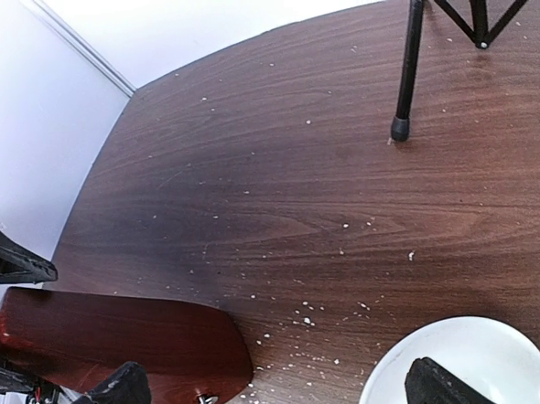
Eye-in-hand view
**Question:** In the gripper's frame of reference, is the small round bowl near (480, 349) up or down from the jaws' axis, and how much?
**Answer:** 4.5 centimeters down.

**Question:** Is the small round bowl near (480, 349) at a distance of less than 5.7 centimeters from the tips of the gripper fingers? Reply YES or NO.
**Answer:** NO.

